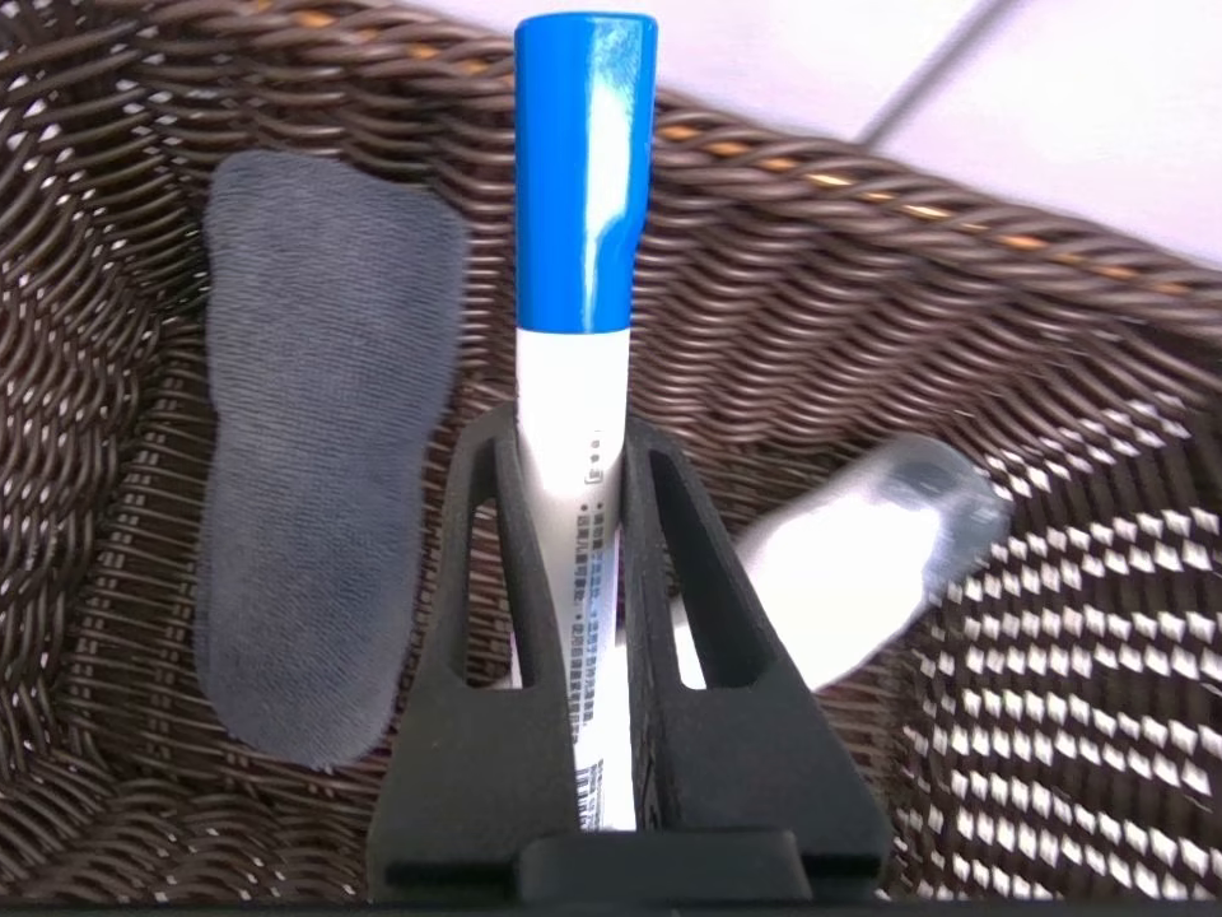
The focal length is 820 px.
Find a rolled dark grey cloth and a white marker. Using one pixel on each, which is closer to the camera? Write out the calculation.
Rolled dark grey cloth: pixel (318, 447), depth ~ 16.9 cm
White marker: pixel (575, 432), depth ~ 11.4 cm
Depths: 11.4 < 16.9
Closer to the camera: white marker
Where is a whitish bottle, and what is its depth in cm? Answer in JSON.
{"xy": [859, 561], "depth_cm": 21.4}
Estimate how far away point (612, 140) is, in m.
0.099
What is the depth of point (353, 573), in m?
0.173
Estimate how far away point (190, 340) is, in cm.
23.1
